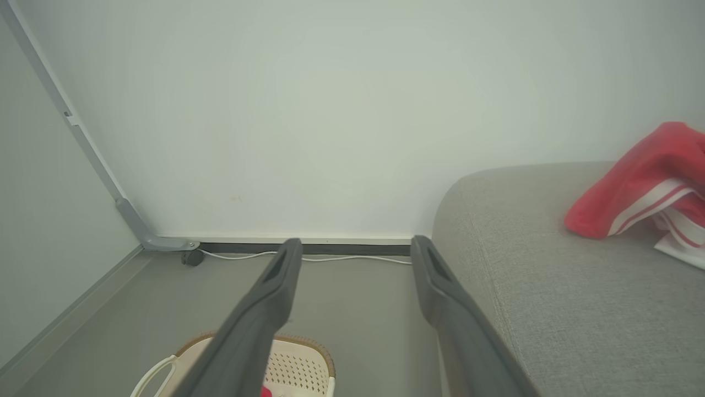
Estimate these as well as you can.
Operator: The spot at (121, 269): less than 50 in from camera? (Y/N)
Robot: Y.
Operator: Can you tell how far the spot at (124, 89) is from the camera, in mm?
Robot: Approx. 680 mm.
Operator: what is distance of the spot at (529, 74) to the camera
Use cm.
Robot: Approx. 53 cm.
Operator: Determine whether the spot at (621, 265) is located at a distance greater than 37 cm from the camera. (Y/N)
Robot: N.
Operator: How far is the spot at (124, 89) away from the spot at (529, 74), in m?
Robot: Approx. 0.95 m.
